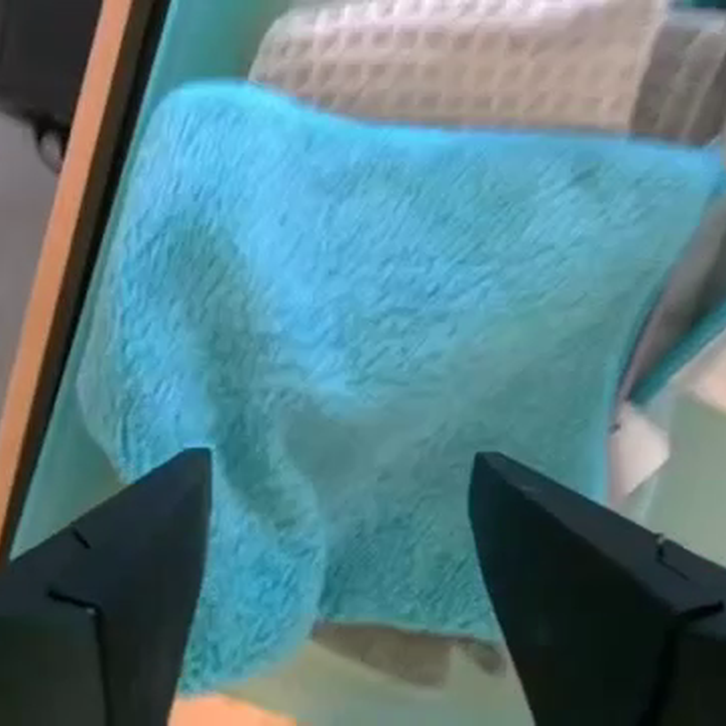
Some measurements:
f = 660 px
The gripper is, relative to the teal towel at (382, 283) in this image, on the left.
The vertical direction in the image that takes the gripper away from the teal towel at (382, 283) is down.
